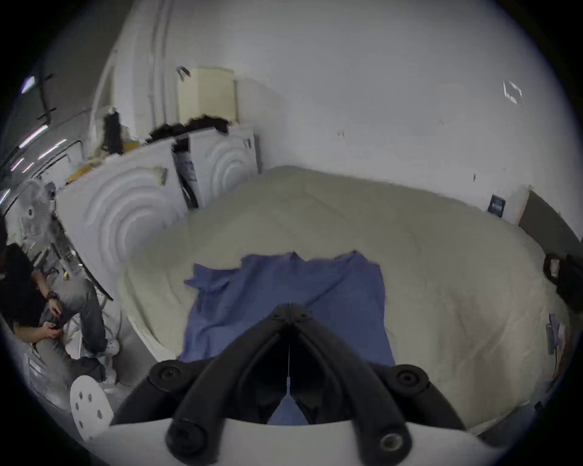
Along the viewing direction, how far away is the surface at <238, 265>? I need it in cm.
around 40.6 cm
How far is it from the surface at <289, 184> over to the surface at <266, 102>? I need it in cm.
around 75.5 cm
What is the distance between the camera and the surface at <223, 337>? I need it in cm.
around 24.6 cm
I want to know how far the surface at <140, 205> is from the camera. I need it in cm.
around 50.6 cm
Distance from the surface at <223, 337> to the surface at <238, 265>? I need it in cm.
around 19.0 cm
Tell me the distance from the viewpoint to the surface at <425, 258>. I need it in cm.
around 38.2 cm
